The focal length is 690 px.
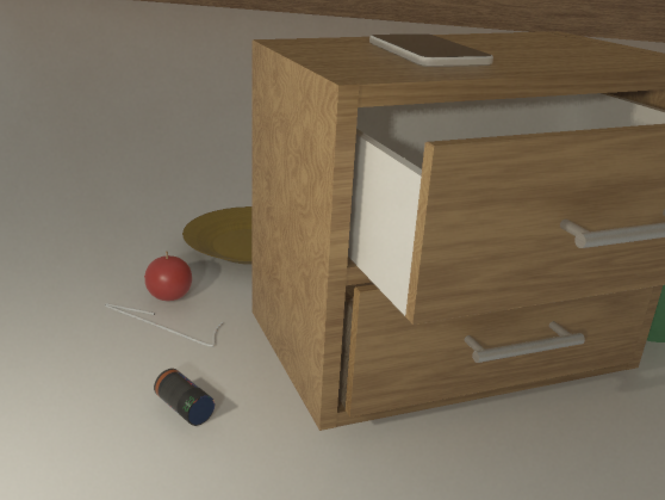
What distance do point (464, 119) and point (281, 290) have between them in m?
0.27

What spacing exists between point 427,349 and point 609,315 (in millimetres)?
211

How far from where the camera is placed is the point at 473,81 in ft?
1.90

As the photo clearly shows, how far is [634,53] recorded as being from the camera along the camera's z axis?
2.411 ft

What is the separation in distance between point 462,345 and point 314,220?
195 millimetres

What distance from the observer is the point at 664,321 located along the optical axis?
2.796ft

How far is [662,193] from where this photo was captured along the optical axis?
0.56m

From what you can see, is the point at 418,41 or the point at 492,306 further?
the point at 418,41

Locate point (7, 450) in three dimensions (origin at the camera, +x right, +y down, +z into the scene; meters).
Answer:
(-0.301, 0.186, 0.617)

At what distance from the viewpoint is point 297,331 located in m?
0.70

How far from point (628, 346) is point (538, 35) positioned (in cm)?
37.1

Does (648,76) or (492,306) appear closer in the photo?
(492,306)

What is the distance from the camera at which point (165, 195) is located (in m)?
1.25

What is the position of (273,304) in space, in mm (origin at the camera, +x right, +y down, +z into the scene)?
(-67, 62, 777)

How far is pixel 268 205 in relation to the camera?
0.75 metres

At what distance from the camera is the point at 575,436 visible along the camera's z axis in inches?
27.19

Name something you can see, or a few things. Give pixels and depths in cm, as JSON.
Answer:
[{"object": "battery", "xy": [184, 396], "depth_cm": 66.0}, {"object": "phone", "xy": [430, 50], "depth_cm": 65.5}]
